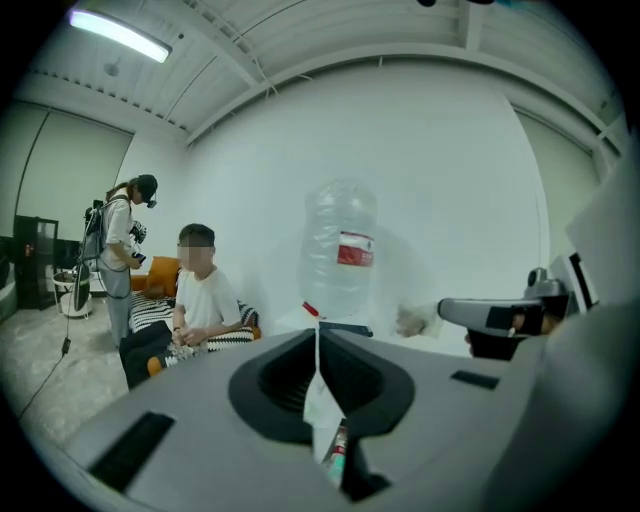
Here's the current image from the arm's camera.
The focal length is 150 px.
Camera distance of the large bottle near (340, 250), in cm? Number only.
44
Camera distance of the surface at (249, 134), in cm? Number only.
117
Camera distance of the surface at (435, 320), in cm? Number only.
14
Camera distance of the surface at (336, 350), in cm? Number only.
8
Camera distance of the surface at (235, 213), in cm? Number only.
110
